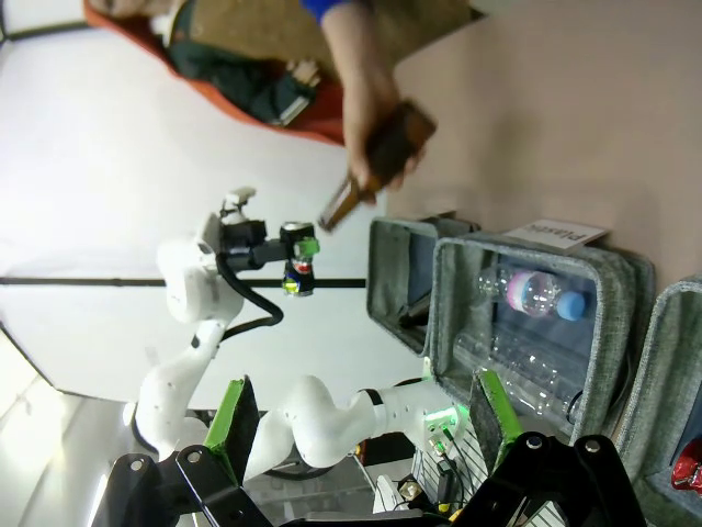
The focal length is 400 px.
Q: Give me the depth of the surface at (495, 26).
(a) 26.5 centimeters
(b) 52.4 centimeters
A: b
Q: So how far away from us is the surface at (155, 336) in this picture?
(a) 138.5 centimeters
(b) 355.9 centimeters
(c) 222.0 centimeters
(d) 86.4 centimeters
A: a
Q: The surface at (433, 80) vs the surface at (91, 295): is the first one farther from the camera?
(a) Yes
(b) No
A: b
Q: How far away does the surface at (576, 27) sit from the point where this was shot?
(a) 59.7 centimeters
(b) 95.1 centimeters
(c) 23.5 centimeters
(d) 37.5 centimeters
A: d
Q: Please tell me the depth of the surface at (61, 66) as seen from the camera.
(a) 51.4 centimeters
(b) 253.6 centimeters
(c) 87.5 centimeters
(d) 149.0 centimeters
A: c
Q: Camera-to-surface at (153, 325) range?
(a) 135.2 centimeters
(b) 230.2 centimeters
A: a
